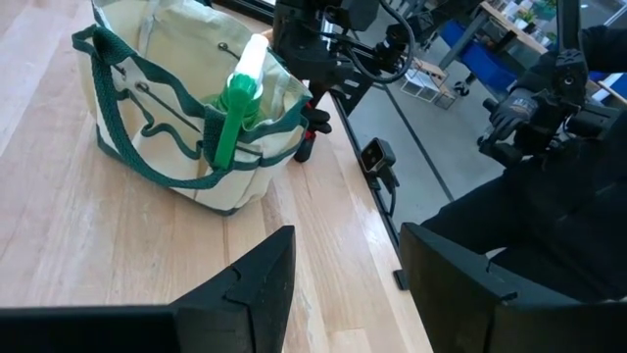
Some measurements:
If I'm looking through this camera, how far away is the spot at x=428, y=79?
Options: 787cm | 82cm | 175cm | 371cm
371cm
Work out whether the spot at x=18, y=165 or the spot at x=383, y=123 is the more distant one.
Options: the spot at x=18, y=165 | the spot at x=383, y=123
the spot at x=383, y=123
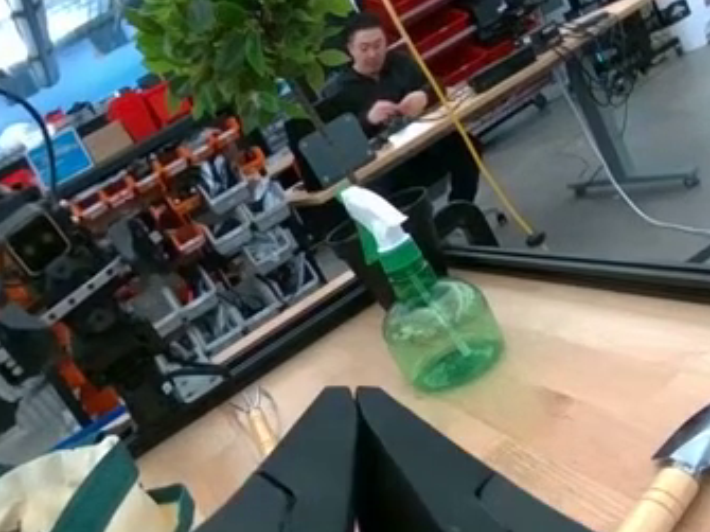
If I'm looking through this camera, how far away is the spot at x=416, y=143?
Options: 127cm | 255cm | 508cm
255cm
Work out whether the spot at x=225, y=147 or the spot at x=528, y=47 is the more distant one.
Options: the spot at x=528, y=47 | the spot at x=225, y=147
the spot at x=528, y=47
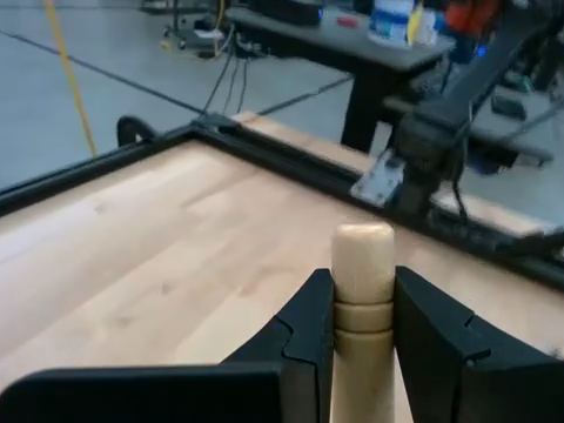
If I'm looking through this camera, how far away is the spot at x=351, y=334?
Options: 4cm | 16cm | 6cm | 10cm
10cm
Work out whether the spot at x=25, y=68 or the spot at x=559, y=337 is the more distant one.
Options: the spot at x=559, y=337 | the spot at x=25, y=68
the spot at x=25, y=68
